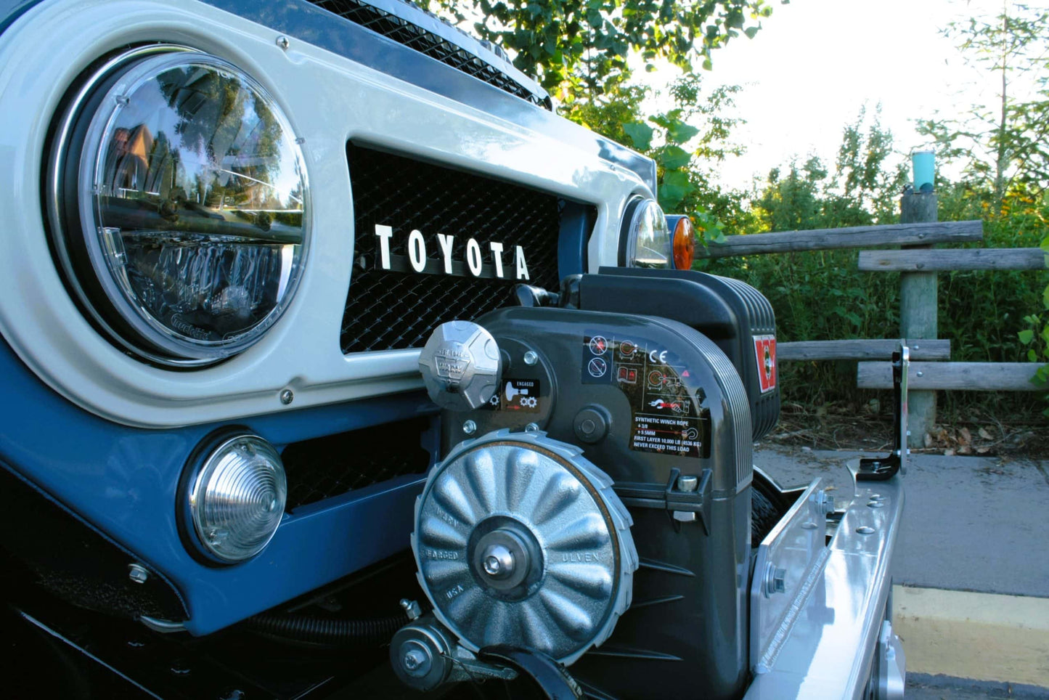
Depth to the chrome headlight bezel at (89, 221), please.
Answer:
Somewhere near 66 centimeters.
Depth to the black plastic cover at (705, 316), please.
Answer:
Somewhere near 92 centimeters.
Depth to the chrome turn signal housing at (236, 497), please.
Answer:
Somewhere near 76 centimeters.
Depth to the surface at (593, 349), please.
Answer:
Somewhere near 82 centimeters.
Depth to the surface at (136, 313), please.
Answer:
Somewhere near 68 centimeters.
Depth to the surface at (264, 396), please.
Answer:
Somewhere near 80 centimeters.
